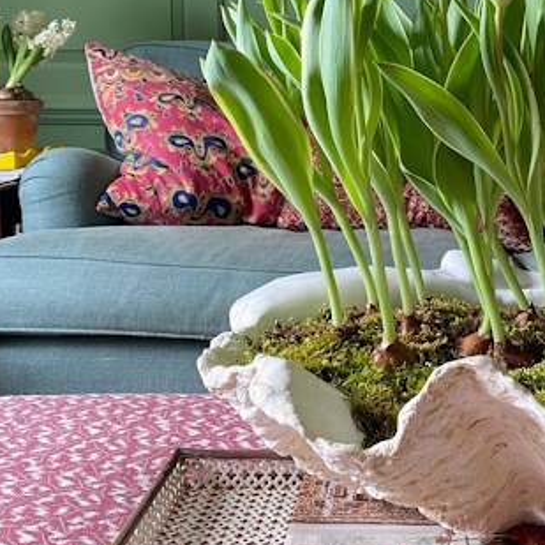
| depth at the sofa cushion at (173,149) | 12 feet. |
